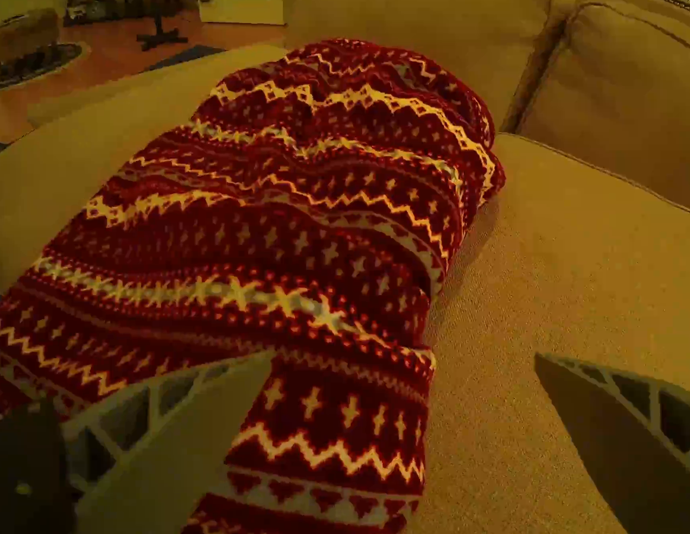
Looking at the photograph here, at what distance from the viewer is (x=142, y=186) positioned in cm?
34.4

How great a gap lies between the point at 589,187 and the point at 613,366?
0.275 metres

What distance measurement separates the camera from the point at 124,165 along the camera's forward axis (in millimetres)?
396

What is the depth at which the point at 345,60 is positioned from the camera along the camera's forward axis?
43.5 centimetres

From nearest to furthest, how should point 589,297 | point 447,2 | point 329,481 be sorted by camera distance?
point 329,481 < point 589,297 < point 447,2

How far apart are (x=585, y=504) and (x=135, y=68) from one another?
3245 millimetres

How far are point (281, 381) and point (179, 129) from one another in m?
0.348

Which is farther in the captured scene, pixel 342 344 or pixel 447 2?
pixel 447 2

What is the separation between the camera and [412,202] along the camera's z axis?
268 millimetres

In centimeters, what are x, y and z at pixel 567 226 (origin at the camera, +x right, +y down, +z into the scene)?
(25.8, -4.7, 41.8)

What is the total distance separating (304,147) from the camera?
0.359 metres

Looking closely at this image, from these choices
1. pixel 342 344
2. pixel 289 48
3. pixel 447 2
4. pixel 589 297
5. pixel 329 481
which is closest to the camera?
pixel 329 481

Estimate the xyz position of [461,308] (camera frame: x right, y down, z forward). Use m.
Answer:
(0.106, 0.039, 0.349)

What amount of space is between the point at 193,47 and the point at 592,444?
3.521 m

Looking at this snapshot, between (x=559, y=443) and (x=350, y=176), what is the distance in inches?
10.17

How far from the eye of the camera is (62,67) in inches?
106.71

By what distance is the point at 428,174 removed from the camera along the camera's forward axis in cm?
28.7

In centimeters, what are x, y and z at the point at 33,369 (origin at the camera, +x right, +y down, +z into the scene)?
(-19.9, 6.5, 23.5)

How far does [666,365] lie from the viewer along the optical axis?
0.989 feet

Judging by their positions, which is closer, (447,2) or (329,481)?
(329,481)

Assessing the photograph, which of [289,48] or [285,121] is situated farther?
[289,48]

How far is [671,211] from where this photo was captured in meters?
0.436
